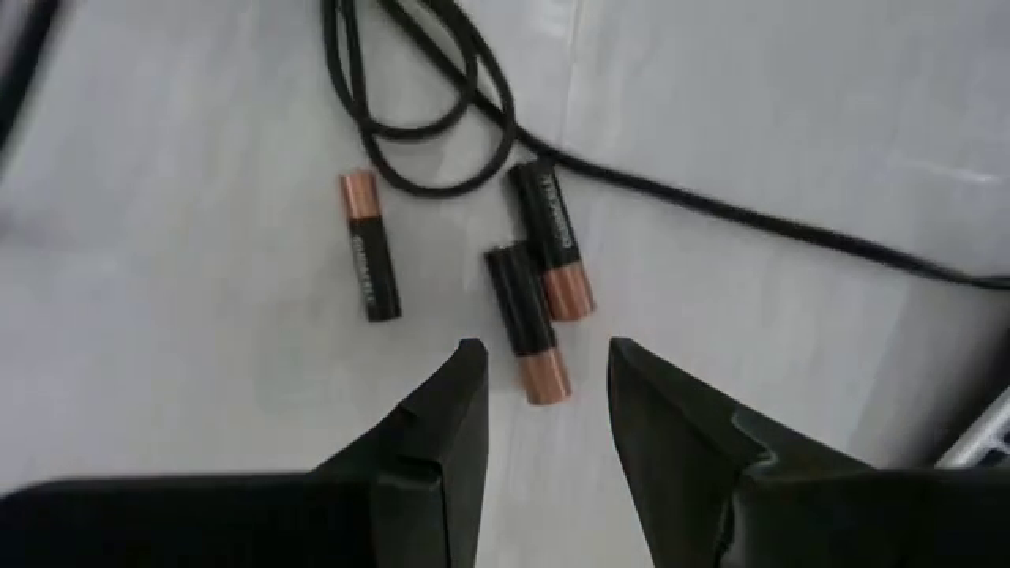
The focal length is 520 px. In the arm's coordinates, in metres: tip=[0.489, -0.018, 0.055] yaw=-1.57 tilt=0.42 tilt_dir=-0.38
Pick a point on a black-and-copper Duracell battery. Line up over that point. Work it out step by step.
Black-and-copper Duracell battery: at (510, 267)
Spot straight below the gripper: (515, 350)
Error right in the picture ≈ -0.002 m
Error up in the picture ≈ 0.024 m
Picture right, in the arm's axes = (cos(yaw), sin(yaw)) = (cos(-1.57), sin(-1.57)) = (0.001, -1.000)
Picture up, in the arm's axes = (-sin(yaw), cos(yaw)) = (1.000, 0.001)
Move = error right * picture right + error up * picture up = -0.002 * (0.001, -1.000) + 0.024 * (1.000, 0.001) = (0.024, 0.002) m
Target = tip + move = (0.489, -0.018) + (0.024, 0.002) = (0.513, -0.016) m
Distance to move = sqrt(0.024^2 + 0.002^2) = 0.024 m
Lined up before moving (within 0.02 m)? 0.024 >= 0.02, so no
